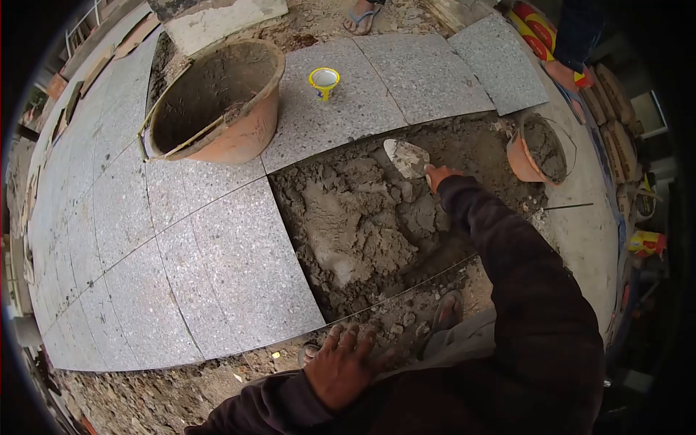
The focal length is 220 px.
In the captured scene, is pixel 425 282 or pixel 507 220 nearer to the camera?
pixel 507 220

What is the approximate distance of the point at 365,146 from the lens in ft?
1.83

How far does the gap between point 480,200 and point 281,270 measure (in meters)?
0.45

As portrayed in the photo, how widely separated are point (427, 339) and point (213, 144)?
0.74m

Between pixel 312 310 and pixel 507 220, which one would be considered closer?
pixel 507 220

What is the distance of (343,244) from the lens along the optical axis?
21.28 inches

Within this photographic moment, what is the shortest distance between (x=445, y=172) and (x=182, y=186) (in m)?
0.67

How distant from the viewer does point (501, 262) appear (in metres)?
0.27

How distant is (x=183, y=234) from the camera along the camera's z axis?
1.635ft

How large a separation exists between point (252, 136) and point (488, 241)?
48.9cm

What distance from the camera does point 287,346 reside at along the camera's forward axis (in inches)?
21.59

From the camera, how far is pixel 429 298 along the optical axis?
1.949 feet

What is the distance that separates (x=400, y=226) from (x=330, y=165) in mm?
233

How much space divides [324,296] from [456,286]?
1.305ft

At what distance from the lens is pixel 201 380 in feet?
1.79

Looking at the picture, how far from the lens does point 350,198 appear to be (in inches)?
19.93

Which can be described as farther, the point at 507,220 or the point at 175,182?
the point at 175,182

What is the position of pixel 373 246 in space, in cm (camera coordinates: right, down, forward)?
(7.2, 2.8, 52.5)

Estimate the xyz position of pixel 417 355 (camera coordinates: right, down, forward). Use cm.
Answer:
(23.2, 37.4, 59.0)

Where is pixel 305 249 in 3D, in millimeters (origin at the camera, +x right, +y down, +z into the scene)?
(-90, 38, 531)

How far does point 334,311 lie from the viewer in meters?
0.56
